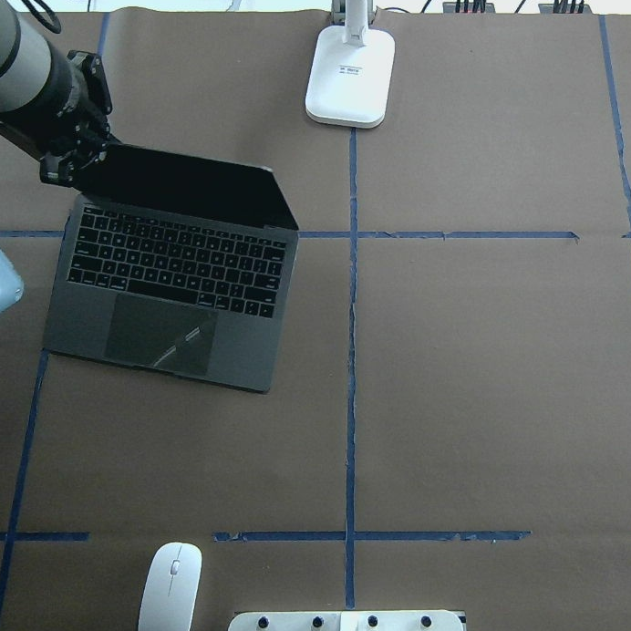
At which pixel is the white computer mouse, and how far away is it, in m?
(170, 594), 0.706 m
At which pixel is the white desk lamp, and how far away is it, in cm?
(351, 74), 96.6 cm
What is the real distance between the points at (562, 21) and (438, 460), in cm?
73.7
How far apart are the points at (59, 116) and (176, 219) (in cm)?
33.5
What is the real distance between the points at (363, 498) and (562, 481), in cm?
24.5
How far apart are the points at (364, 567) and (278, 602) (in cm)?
10.5
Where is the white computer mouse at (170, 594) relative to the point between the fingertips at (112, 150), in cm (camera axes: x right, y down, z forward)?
4.8, 48.1, 4.2
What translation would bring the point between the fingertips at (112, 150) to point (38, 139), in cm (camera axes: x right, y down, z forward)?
-0.8, 2.4, -13.3
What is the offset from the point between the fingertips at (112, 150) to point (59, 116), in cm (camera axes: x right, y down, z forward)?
2.0, 1.1, -15.5
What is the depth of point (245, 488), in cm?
77.3
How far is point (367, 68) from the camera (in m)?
0.971
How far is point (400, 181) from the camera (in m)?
0.933
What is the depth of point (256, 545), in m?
0.751
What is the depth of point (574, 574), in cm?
74.3
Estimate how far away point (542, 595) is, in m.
0.736
